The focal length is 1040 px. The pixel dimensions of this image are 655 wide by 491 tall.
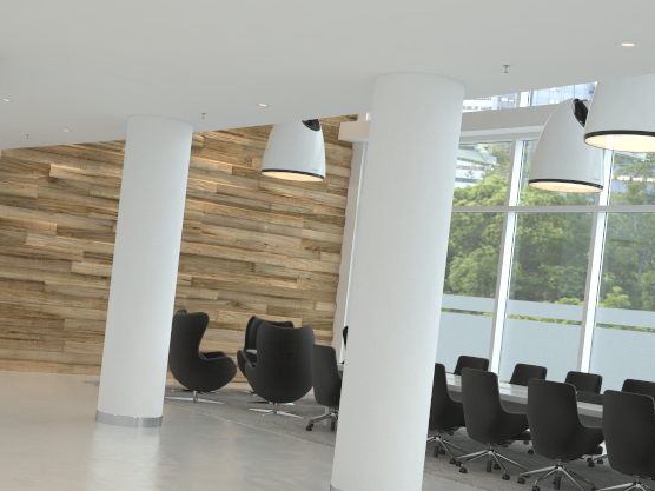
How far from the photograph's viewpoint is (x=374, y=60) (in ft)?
23.7

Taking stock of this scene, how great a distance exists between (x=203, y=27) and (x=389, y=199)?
174 cm

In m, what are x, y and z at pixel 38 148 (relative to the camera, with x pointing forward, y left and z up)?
(14.96, 4.14, 1.38)

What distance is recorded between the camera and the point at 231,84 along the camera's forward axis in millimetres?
8508

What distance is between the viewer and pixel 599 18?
18.9 feet

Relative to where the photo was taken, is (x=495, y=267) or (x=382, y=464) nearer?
(x=382, y=464)

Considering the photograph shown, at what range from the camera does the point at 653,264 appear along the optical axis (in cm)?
1402

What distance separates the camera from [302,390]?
41.4 feet

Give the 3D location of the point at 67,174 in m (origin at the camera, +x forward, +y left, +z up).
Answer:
(15.21, 3.78, 1.03)

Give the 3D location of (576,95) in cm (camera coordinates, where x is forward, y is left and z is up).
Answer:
(1534, -360, 215)

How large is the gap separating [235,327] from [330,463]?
7823 mm

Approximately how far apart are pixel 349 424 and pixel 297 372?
514cm

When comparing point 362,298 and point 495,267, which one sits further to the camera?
point 495,267

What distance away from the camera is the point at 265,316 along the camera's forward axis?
17.3 metres

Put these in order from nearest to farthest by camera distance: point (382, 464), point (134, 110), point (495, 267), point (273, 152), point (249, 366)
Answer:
point (382, 464) → point (134, 110) → point (249, 366) → point (273, 152) → point (495, 267)

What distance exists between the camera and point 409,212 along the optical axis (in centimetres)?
737

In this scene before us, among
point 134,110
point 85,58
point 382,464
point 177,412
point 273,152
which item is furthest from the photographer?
point 273,152

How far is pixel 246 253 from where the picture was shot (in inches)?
671

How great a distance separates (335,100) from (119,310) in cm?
323

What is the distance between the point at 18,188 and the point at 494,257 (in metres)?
7.13

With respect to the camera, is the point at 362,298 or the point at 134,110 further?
the point at 134,110

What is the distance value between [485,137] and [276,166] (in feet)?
13.4

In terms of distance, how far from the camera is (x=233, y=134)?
1692 centimetres
